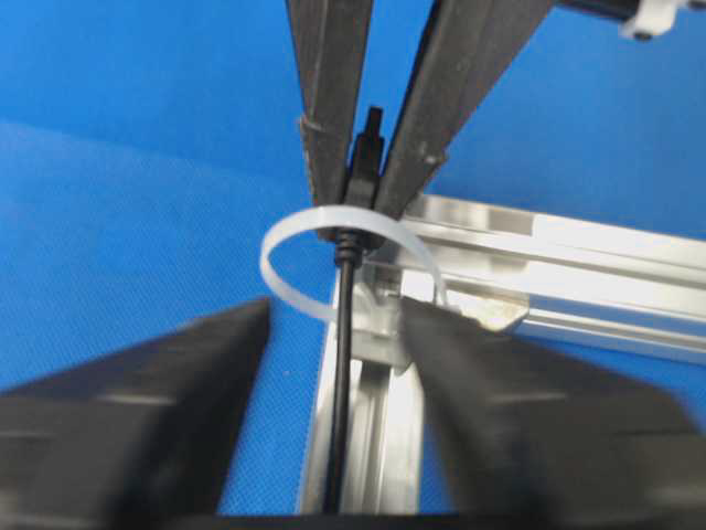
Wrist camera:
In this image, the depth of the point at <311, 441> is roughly 7.3 in.
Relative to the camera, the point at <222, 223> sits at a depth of 9.5 in.
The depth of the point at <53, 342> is 8.5 in.
